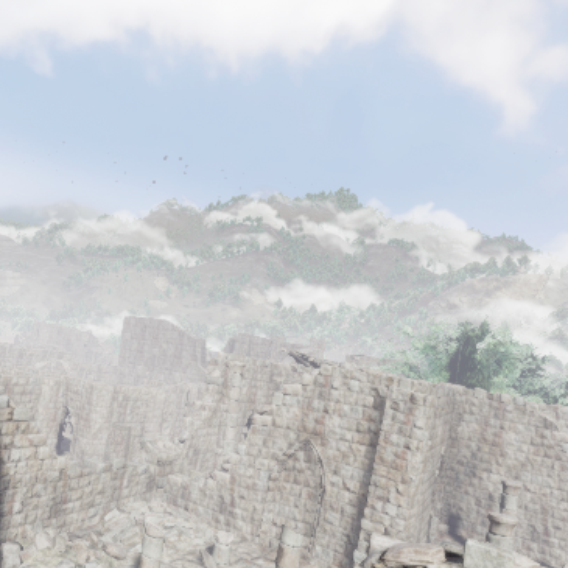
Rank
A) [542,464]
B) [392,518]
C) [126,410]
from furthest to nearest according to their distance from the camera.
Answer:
[126,410] > [542,464] > [392,518]

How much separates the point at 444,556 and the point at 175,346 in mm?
47328

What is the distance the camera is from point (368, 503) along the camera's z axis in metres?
16.0

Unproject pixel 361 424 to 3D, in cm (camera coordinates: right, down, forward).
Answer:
(254, 492, 1716)

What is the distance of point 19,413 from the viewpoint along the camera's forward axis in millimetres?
13511

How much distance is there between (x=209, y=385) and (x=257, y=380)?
4.15m

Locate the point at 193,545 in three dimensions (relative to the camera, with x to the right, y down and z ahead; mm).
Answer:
(-3150, 9263, 16182)

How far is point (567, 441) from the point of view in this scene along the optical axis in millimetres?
23326

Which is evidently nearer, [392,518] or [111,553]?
[111,553]

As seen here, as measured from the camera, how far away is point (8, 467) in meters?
13.2

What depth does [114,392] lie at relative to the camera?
1155 inches

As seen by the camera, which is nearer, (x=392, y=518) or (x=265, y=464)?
(x=392, y=518)

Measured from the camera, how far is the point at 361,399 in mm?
17353

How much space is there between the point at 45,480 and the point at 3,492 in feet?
5.20

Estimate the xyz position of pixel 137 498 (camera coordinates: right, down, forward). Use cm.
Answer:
(-594, 884, 1866)

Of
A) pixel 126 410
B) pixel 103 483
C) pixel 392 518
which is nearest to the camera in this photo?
pixel 392 518

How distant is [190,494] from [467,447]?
13.7m

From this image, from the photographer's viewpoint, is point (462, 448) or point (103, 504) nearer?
point (103, 504)

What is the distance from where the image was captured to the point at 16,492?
44.0ft

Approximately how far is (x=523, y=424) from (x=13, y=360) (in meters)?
44.3

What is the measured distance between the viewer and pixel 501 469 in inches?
947

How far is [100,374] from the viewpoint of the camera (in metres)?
51.7

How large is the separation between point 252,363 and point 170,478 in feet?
28.4
